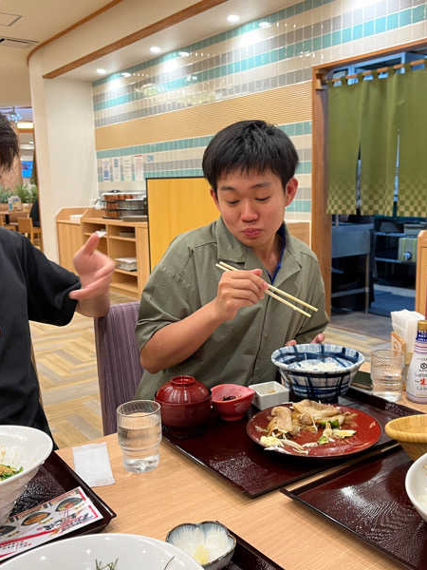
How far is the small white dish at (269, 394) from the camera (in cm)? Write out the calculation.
Opposite edges: (252, 401), (289, 392)
Real size ~ 9.4 cm
Size in pixels = sqrt((289 - 252)**2 + (401 - 392)**2) = 38 px
Focal length ~ 540 px
Distance = focal length * real size / size in pixels = 540 * 9.4 / 38 = 133.6 cm
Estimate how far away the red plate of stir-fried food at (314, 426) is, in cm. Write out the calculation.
Opposite edges: (248, 421), (379, 439)
Real size ~ 28.4 cm
Size in pixels = sqrt((379 - 248)**2 + (439 - 421)**2) = 132 px
Distance = focal length * real size / size in pixels = 540 * 28.4 / 132 = 116.2 cm
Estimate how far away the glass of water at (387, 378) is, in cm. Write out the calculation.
Opposite edges: (389, 347), (389, 401)
Real size ~ 14.8 cm
Size in pixels = 401 - 347 = 54 px
Distance = focal length * real size / size in pixels = 540 * 14.8 / 54 = 148.0 cm
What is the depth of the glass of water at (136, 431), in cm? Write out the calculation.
Opposite edges: (139, 399), (139, 472)
Real size ~ 14.4 cm
Size in pixels = 472 - 399 = 73 px
Distance = focal length * real size / size in pixels = 540 * 14.4 / 73 = 106.5 cm
